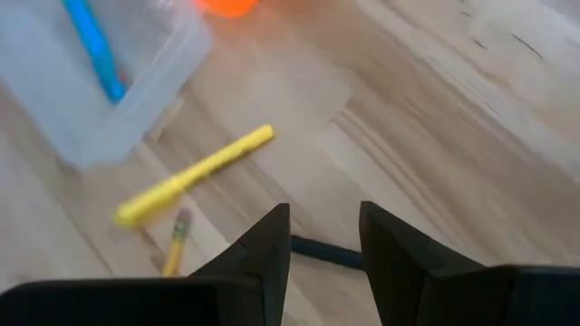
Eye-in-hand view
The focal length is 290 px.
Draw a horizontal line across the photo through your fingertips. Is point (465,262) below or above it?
Below

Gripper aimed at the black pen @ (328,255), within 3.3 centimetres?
No

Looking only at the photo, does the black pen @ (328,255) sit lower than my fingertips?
Yes

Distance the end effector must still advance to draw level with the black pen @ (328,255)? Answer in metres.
0.044 metres

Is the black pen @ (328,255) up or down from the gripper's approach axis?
Down

